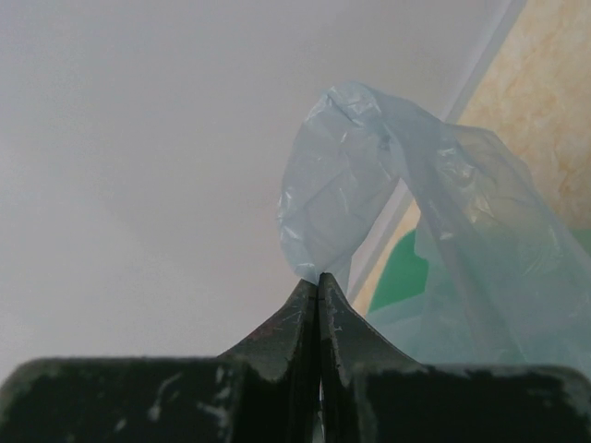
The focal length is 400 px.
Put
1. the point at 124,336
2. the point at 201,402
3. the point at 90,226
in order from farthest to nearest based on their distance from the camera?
the point at 124,336 > the point at 90,226 > the point at 201,402

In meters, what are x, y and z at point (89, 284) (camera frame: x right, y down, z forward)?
(-0.289, 0.089, 0.585)

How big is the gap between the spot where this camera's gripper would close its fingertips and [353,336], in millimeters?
63

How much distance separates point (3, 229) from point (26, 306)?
149 millimetres

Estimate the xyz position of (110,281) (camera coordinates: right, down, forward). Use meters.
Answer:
(-0.265, 0.087, 0.595)

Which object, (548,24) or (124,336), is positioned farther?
(124,336)

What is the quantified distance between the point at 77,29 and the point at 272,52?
0.589 ft

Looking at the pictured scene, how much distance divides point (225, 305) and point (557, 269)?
0.567 m

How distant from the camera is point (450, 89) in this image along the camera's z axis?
1.754 feet

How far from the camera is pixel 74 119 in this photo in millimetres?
419

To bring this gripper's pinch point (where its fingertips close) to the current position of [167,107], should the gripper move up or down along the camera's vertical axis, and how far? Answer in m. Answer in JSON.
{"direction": "up", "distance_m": 0.143}

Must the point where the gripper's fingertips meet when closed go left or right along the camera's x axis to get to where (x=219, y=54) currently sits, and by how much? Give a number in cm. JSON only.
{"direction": "left", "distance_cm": 8.6}

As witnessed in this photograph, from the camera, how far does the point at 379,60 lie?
0.474 m

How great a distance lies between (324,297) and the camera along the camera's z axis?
115mm

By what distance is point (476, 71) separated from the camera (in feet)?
1.670

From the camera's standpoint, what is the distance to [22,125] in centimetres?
40.9

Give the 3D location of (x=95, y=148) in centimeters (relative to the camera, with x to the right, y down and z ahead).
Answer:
(-21.4, -7.9, 44.7)

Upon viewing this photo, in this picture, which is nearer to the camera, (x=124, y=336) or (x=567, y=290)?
(x=567, y=290)

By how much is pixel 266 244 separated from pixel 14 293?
0.341 meters

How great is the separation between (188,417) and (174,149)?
0.474 metres

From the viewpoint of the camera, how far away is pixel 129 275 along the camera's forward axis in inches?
23.55

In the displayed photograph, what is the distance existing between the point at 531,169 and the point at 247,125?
335mm

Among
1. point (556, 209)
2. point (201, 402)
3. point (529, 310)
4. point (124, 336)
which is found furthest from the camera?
point (124, 336)

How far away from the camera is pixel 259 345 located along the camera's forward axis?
8.2 centimetres

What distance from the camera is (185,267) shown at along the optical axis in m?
0.622

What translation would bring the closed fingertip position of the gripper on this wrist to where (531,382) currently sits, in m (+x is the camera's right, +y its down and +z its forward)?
(0.010, -0.008, -0.118)

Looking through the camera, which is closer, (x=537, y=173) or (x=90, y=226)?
(x=537, y=173)
